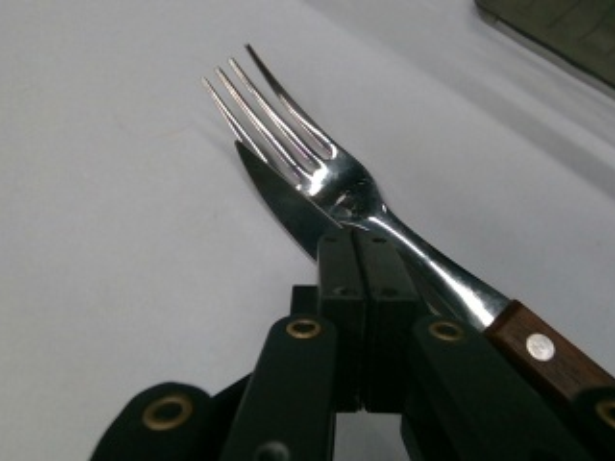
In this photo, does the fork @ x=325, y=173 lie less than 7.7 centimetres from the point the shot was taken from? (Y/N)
N
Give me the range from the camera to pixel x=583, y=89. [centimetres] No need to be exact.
13 centimetres
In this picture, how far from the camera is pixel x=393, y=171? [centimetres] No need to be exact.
13 centimetres
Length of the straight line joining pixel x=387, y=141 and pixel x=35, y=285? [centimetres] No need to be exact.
12 centimetres
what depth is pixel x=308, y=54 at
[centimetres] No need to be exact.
15 centimetres
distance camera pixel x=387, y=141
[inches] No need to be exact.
5 inches
